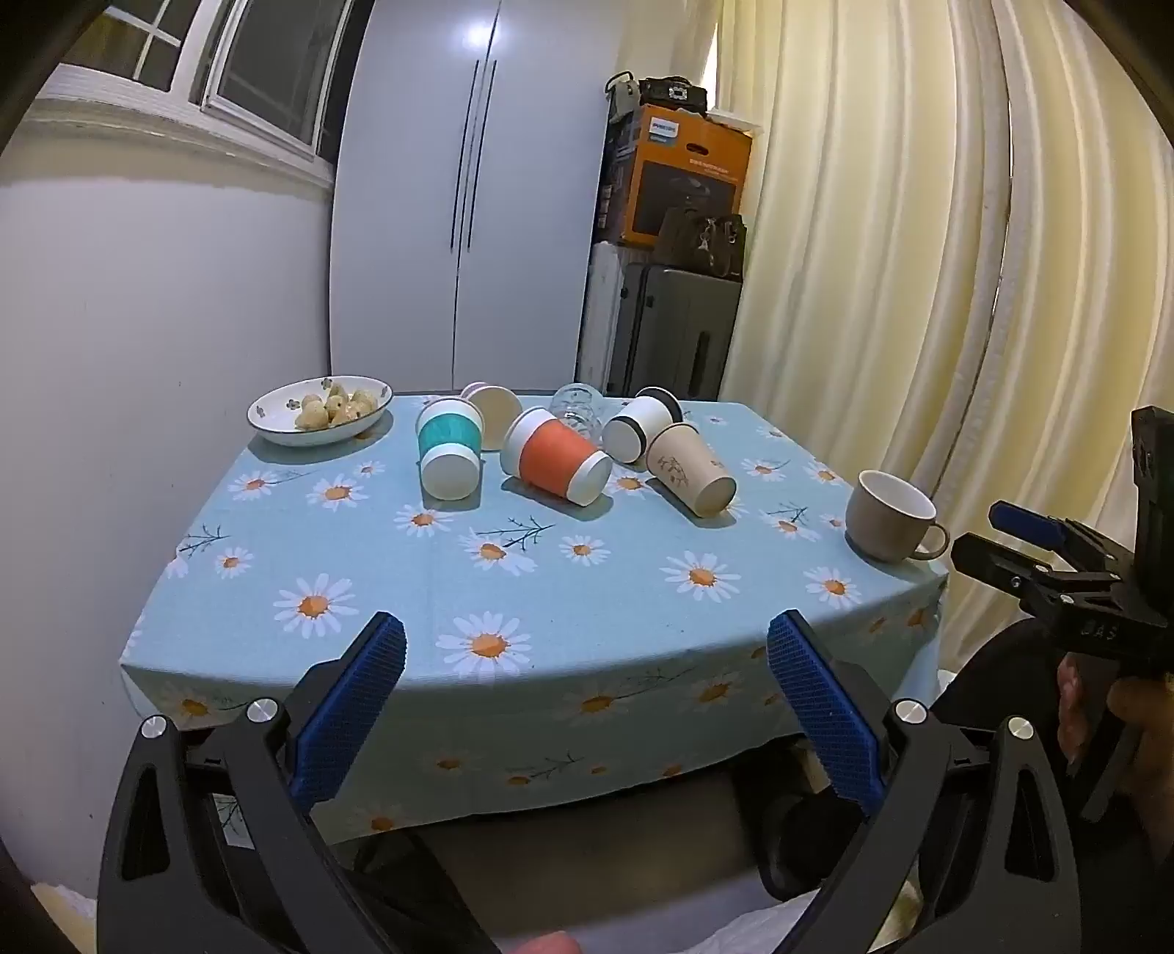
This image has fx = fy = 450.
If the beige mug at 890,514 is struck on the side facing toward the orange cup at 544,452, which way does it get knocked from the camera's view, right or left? right
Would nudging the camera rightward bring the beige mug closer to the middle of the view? yes
